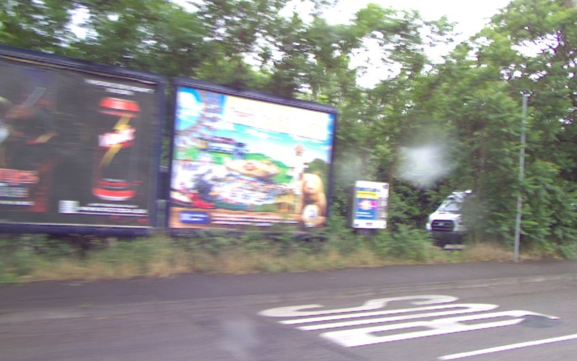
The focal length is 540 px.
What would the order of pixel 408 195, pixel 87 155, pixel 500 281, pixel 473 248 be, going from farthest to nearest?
pixel 408 195 > pixel 473 248 > pixel 500 281 > pixel 87 155

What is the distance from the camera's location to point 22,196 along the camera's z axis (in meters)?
8.41

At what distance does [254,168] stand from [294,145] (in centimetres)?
104

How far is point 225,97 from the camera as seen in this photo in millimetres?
10397

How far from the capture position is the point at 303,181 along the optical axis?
11524 millimetres

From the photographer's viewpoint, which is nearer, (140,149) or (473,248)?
(140,149)

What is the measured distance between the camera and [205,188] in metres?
10.2

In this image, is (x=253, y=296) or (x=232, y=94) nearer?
(x=253, y=296)

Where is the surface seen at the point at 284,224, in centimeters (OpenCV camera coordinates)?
(-9, 87, 1105)

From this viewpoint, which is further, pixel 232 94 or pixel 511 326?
pixel 232 94

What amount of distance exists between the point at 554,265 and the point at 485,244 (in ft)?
5.32

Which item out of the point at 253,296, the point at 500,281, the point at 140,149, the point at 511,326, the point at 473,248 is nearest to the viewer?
the point at 511,326

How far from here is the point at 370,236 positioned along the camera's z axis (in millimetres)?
12587

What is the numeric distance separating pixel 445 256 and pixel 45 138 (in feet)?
30.4

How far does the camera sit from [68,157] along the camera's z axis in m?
8.83

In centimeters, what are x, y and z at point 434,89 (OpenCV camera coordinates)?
(330, -198, 1268)

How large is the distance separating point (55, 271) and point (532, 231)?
1251 centimetres

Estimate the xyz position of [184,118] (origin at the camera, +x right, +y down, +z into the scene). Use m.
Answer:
(-1.94, -1.11, 9.99)

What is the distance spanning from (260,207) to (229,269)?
166 cm

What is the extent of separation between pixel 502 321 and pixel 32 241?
25.0 ft

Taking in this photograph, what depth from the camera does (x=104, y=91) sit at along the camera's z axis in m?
9.18

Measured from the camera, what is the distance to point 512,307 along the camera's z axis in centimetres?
853

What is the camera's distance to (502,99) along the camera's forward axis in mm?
13642
